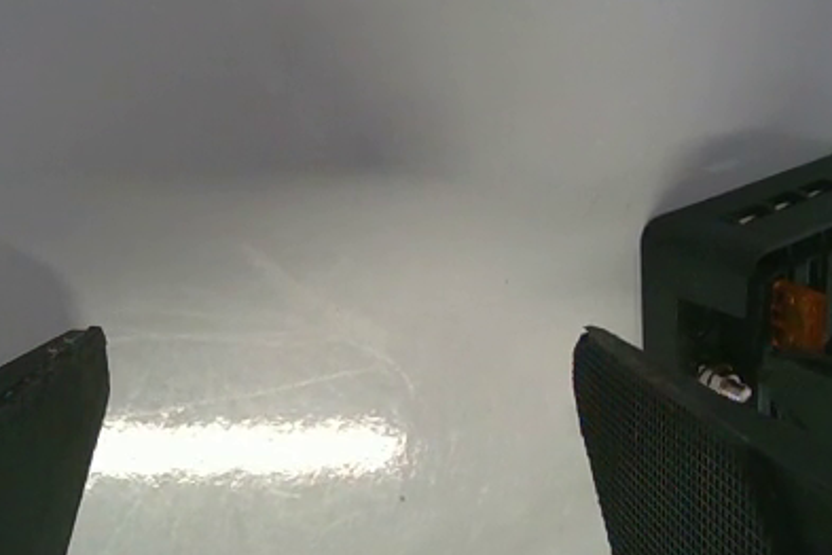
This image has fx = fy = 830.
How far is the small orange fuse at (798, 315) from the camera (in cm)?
19.6
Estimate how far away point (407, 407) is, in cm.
19.4
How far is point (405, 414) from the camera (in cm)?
19.4
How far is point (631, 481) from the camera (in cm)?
11.9
